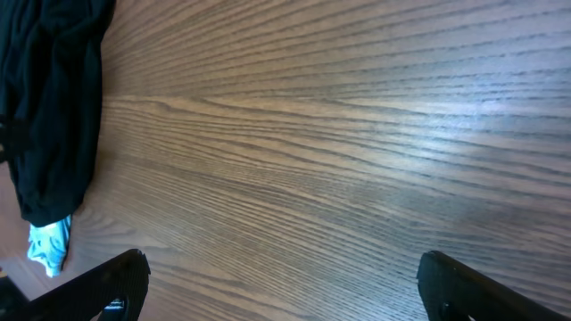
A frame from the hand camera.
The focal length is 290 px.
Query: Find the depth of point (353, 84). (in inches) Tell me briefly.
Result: 7.7in.
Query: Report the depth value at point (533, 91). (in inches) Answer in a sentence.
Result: The camera is 5.7in from point (533, 91).
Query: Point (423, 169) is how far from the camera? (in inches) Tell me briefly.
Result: Estimated at 6.8in.
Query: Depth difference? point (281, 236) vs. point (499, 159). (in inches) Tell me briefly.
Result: Something like 3.2in.
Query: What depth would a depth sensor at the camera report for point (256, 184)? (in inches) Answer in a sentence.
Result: That's 9.7in.
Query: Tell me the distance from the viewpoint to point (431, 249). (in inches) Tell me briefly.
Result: Roughly 6.8in from the viewpoint.
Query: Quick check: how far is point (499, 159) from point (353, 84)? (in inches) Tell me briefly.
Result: ~3.7in
